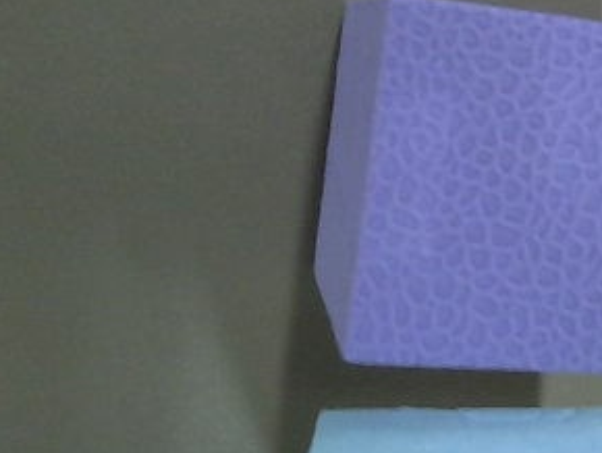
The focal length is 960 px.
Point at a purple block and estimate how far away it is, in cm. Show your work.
Pixel: (520, 169)
Edges: (494, 368), (541, 16)
Size in the image = sqrt((541 - 494)**2 + (368 - 16)**2) = 355 px
Actual size ~ 5.9 cm
Depth = focal length * actual size / size in the image = 960 * 5.9 / 355 = 16.0 cm
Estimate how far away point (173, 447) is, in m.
0.215
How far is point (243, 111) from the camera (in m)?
0.207
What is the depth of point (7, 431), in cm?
20.7
